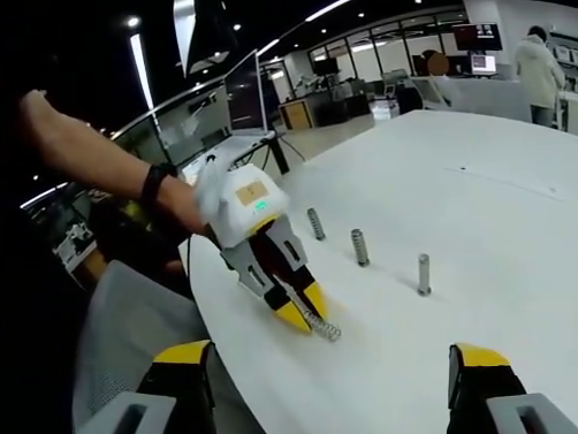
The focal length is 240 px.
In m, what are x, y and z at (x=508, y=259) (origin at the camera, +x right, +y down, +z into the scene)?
(0.283, 0.048, 0.219)

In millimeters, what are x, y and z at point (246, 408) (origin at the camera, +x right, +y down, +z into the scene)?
(-61, 223, 223)

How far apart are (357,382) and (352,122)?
498.2cm

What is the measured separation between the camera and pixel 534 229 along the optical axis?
228 mm

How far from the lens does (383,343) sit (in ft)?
0.710

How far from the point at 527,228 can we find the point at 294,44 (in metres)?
6.825

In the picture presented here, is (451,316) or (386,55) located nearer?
(451,316)

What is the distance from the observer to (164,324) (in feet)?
1.029

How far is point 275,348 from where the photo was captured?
265 millimetres

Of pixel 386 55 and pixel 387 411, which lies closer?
pixel 387 411

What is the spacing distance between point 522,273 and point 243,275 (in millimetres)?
338

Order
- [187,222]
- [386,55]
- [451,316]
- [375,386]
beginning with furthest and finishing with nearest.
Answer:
[386,55] → [187,222] → [451,316] → [375,386]

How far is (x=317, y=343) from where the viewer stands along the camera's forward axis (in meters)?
0.250

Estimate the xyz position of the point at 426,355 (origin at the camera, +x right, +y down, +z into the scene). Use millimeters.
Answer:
(133, 136, 184)

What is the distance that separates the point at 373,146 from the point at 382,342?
649 mm

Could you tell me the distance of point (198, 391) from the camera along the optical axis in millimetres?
68

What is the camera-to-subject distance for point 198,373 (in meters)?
0.077

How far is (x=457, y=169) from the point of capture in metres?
0.444

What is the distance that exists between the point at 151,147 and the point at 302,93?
3.944 meters

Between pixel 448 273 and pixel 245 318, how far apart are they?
0.932 feet

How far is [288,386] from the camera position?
21.6 cm

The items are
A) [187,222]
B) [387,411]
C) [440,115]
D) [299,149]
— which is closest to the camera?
[387,411]

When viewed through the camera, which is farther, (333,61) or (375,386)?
(333,61)
